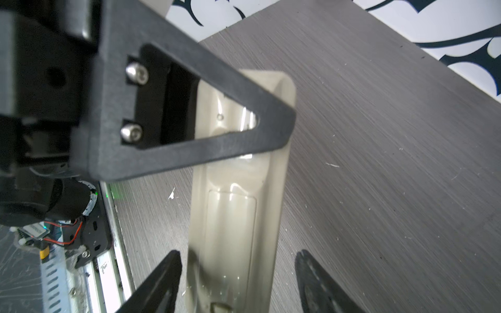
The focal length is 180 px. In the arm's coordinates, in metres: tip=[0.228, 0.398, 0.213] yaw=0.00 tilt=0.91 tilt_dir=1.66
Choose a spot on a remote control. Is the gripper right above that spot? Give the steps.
Remote control: at (238, 216)
Spot straight below the gripper: (237, 258)
Gap right in the image ~ 0.004 m
Gap up in the image ~ 0.017 m
Image right, in the arm's axes = (cos(yaw), sin(yaw)) = (cos(0.00), sin(0.00)) = (1.000, 0.000)
Image up, in the arm's axes = (-sin(yaw), cos(yaw)) = (0.000, 1.000)
Move = gap right * image right + gap up * image up = 0.004 * (1.000, 0.000) + 0.017 * (0.000, 1.000) = (0.004, 0.017) m
New position = tip + move = (0.228, 0.398) + (0.004, 0.017) = (0.232, 0.415) m
Distance to move = sqrt(0.004**2 + 0.017**2) = 0.017 m
Lined up (within 0.02 m)? 0.017 < 0.02, so yes
